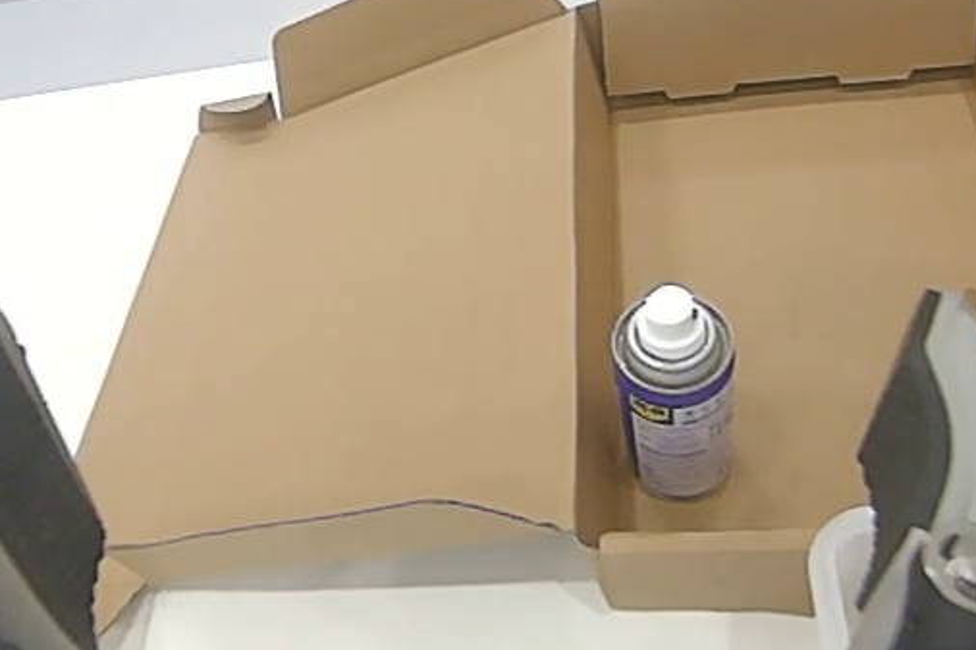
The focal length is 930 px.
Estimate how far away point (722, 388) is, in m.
0.335
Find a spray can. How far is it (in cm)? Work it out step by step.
Position in the image: (672, 350)
Endpoints: (618, 391), (730, 391)
Size in pixels = 730 - 618 = 112 px
Actual size ~ 4.0 cm
Depth = focal length * actual size / size in pixels = 930 * 4.0 / 112 = 33.2 cm
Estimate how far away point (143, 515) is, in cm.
42.9
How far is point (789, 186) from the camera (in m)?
0.485
